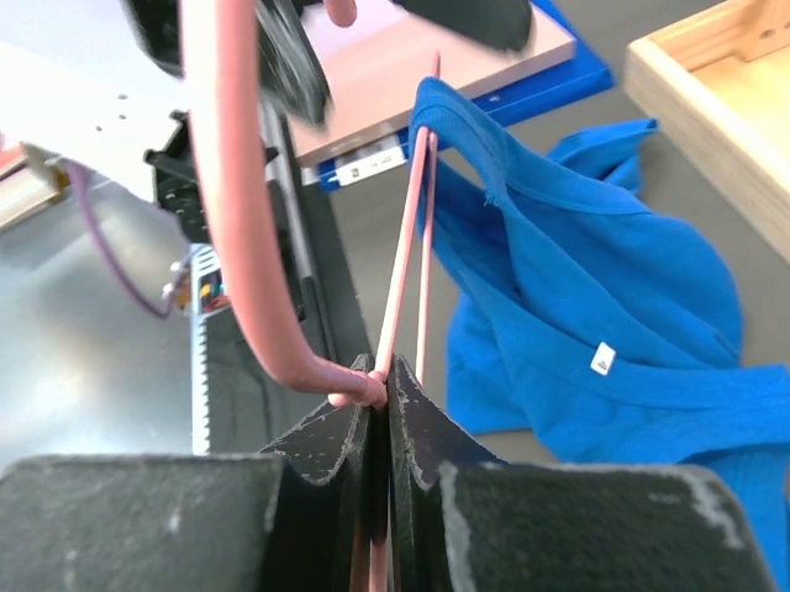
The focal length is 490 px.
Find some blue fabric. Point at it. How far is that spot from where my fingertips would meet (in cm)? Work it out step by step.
Where the fingertips would meet: at (382, 365), depth ≈ 14.9 cm
Blue fabric: at (563, 264), depth ≈ 28.1 cm
Ahead = object depth - fingertip depth = 28.1 - 14.9 = 13.2 cm
Right of the fingertips ≈ 10.2 cm
Down from the fingertips ≈ -4.1 cm
Straight-line distance = √(ahead² + right² + down²) = √(13.2² + 10.2² + (-4.1)²) = 17.2 cm
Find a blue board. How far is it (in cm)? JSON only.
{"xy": [583, 77], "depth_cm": 47.9}
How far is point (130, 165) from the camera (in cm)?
36.3
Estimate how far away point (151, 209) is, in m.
0.609
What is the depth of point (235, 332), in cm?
45.6
